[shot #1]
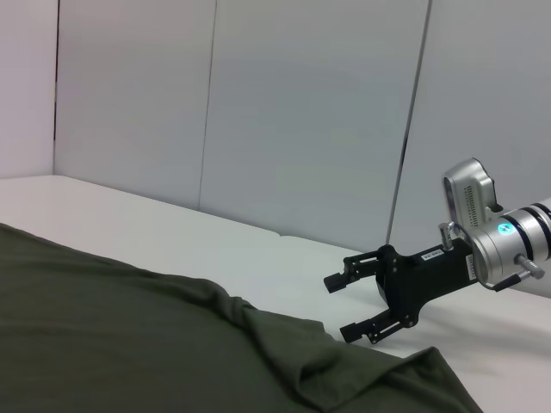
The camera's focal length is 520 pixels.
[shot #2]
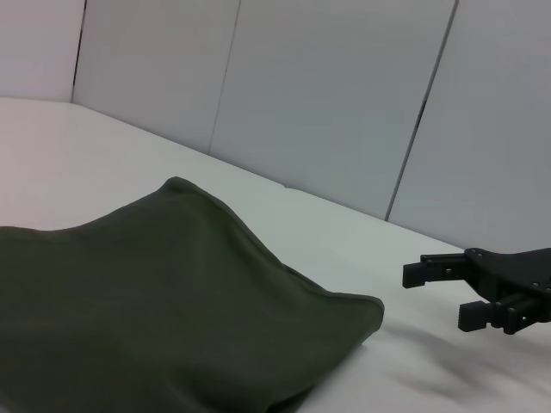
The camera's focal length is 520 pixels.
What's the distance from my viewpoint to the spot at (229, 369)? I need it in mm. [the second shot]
I'd estimate 344 millimeters.

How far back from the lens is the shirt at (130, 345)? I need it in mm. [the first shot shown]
I'd say 492 millimeters.

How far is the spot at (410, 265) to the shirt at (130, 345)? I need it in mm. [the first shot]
Just about 283 millimeters.

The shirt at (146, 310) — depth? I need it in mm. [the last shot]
The depth is 392 millimeters.

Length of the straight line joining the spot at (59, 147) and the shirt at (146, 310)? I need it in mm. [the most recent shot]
My estimate is 498 millimeters.

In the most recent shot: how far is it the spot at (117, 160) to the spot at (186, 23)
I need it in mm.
Looks like 361 millimeters.

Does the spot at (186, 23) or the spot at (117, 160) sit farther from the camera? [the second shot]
Looks like the spot at (186, 23).

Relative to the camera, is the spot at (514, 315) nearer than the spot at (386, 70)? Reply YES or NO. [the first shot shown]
YES

